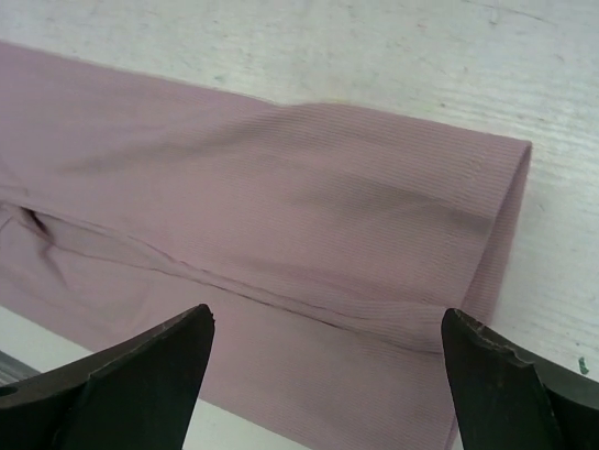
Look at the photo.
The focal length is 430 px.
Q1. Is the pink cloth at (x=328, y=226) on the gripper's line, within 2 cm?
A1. Nope.

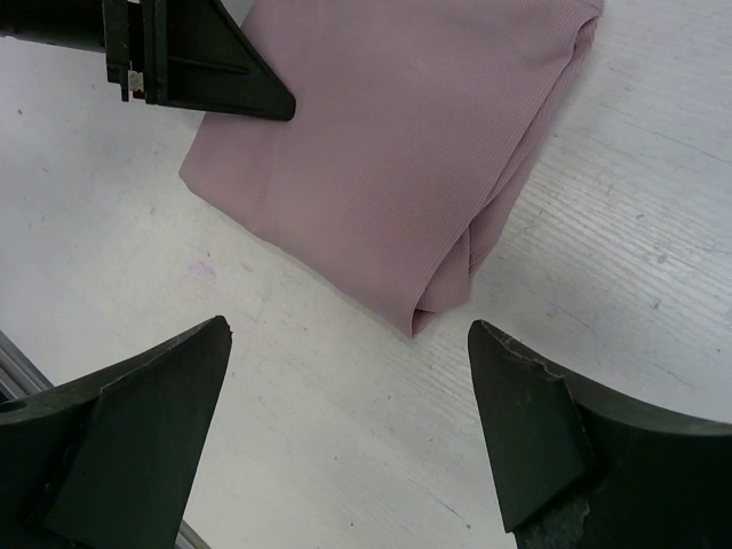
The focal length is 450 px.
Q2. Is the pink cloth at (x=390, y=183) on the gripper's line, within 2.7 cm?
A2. Nope.

